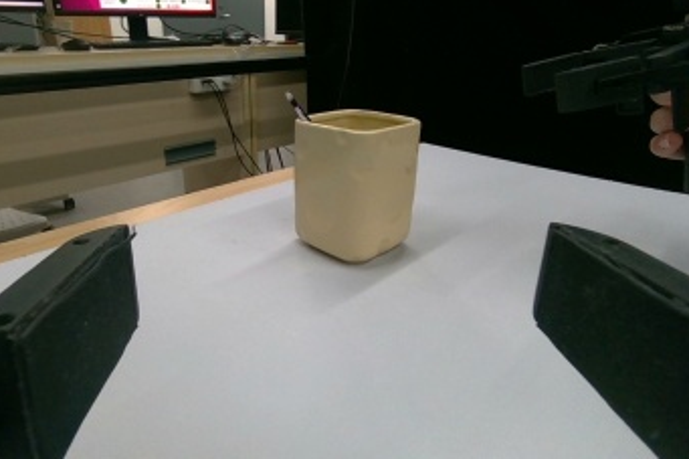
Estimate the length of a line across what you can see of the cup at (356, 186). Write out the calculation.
Real span ≈ 9.7 cm
Opposite edges: (296, 186), (415, 186)
Span in pixels = 415 − 296 = 119 px
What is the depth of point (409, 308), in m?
0.301
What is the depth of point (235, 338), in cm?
27.3
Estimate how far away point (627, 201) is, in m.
0.480
